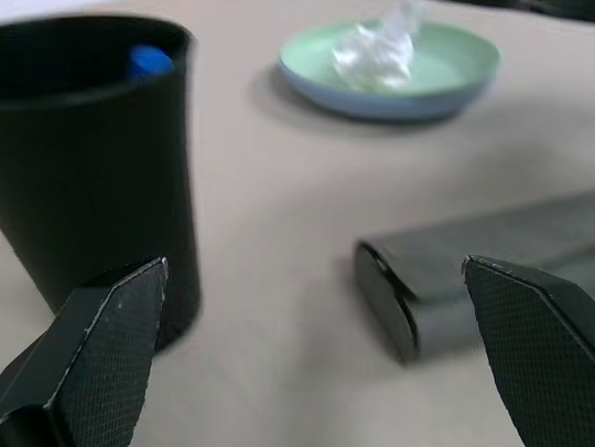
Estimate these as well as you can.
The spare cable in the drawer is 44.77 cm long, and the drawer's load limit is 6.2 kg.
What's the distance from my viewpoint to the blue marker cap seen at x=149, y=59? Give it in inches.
~5.4 inches
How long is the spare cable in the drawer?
44.77 cm
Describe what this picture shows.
A blurry view of a light tabletop with a black cup holding something blue, a long grey case, and a shallow green and blue dish with a crumpled whitish item in it, with two dark gripper fingers in front.
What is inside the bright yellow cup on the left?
The cup is black, not yellow; something blue is in it.
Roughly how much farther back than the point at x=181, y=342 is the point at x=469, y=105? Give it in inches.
~7.5 inches
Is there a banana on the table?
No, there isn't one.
